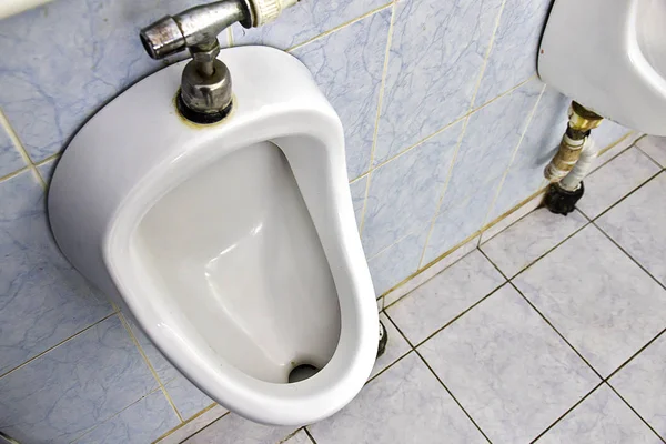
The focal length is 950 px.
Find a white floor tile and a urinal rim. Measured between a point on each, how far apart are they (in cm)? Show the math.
White floor tile: at (507, 369), depth ≈ 151.0 cm
Urinal rim: at (356, 303), depth ≈ 104.5 cm
Gap across the image ≈ 28.9 cm
Depth gap = 151.0 - 104.5 = 46.5 cm
Total distance = sqrt(gap across the image^2 + depth gap^2) = sqrt(28.9^2 + 46.5^2) = 54.7 cm
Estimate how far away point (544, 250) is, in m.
1.646
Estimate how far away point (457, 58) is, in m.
1.153
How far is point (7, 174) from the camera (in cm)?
92.3
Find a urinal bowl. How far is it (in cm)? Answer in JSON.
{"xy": [229, 236], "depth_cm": 109.3}
